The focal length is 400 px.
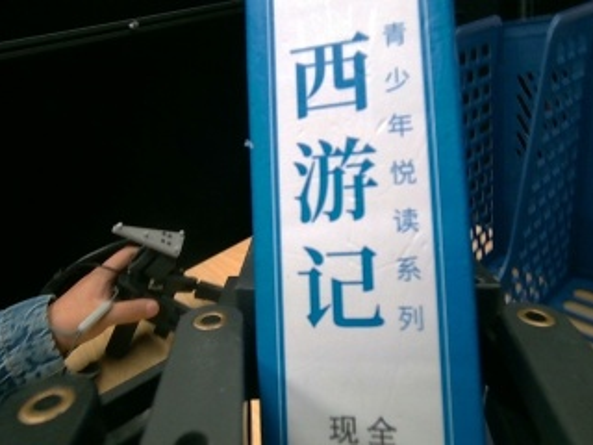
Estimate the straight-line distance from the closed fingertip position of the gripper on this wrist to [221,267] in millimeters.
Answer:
527

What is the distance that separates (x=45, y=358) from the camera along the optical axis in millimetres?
415

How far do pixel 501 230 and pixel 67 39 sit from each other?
1104 mm

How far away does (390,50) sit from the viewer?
0.066 m

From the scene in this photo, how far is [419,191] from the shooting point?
6.5 cm

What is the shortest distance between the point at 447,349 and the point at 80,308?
44.5cm

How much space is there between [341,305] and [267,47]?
0.047m

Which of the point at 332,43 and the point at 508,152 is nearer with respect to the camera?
the point at 332,43

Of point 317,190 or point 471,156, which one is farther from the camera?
point 471,156

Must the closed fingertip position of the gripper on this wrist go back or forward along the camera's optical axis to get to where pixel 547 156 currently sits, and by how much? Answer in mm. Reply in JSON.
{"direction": "forward", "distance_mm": 209}

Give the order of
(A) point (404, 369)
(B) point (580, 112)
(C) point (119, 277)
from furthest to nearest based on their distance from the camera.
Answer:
(C) point (119, 277), (B) point (580, 112), (A) point (404, 369)

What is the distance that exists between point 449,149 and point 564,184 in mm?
367

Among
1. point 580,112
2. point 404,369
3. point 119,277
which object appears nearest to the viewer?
point 404,369

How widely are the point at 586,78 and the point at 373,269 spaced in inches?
14.70

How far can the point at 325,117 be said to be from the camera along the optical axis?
69 millimetres

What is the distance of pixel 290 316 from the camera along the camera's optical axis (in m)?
0.070

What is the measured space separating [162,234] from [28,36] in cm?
86.6

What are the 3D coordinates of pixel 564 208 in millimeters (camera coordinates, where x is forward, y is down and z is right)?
(371, -13, 256)

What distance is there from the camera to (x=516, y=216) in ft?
1.022

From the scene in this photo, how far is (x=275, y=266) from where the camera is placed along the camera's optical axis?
0.070m

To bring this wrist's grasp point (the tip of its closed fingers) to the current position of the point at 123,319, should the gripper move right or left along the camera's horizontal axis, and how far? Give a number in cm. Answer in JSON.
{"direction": "left", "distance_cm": 19.8}

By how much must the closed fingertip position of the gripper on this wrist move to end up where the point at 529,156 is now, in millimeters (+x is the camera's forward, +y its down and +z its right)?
(184, -56, 162)

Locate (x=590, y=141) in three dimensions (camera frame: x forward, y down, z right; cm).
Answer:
(35.6, -7.4, 27.1)

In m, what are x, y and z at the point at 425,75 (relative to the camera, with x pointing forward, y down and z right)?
(0.065, -0.024, 0.021)

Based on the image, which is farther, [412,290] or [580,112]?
[580,112]

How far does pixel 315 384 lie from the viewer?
6.8cm

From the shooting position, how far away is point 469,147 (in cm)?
39.9
